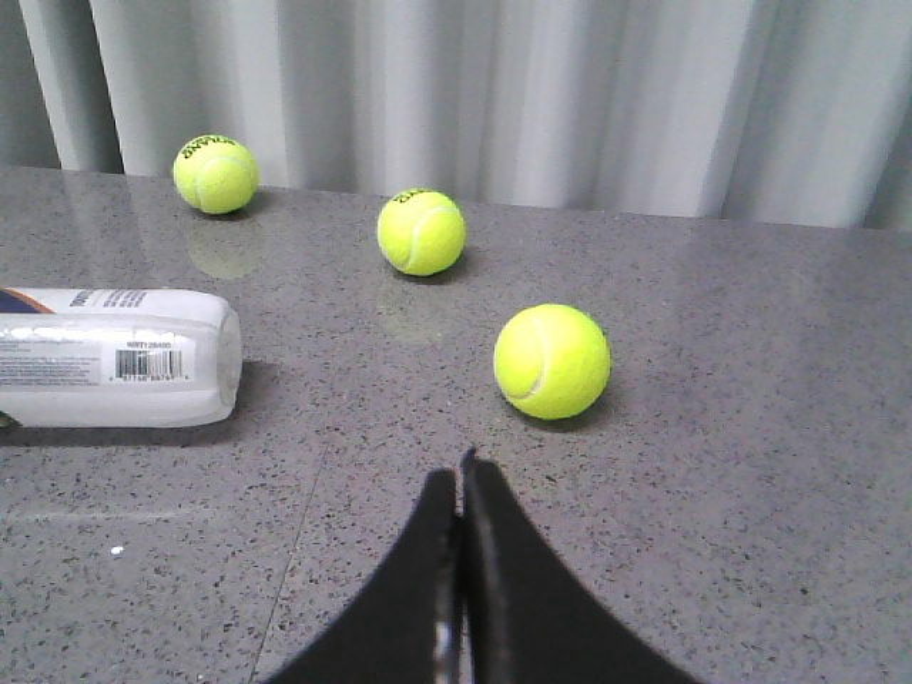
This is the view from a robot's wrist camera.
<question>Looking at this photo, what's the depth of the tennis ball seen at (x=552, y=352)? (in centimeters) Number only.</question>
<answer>37.8</answer>
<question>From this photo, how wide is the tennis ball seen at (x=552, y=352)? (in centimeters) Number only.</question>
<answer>6.4</answer>
